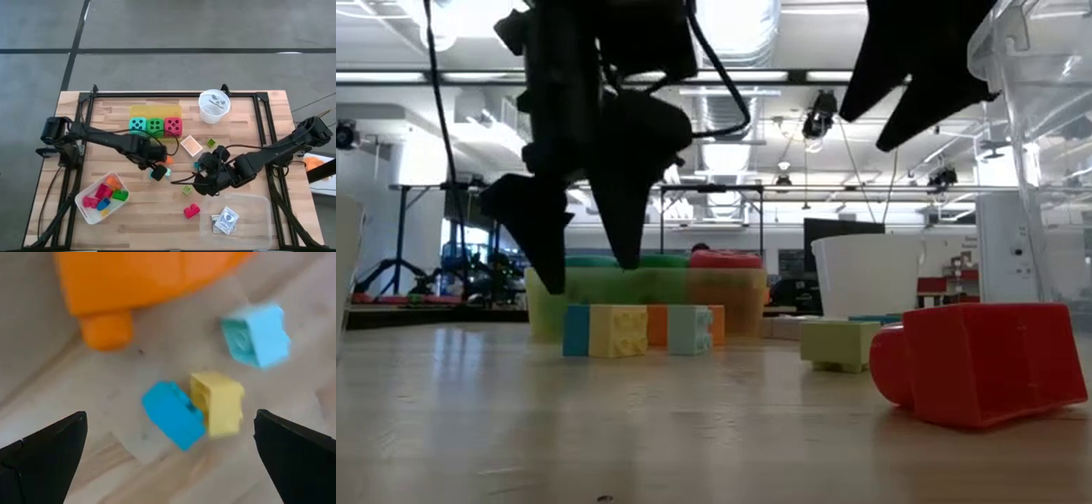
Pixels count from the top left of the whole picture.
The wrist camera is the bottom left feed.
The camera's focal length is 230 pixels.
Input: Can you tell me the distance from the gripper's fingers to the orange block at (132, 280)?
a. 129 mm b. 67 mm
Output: b
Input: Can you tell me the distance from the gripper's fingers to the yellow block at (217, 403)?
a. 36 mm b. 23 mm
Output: a
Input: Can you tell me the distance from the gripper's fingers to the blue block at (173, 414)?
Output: 17 mm
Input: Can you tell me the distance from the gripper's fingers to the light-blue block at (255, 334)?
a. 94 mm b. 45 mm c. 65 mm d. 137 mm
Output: c
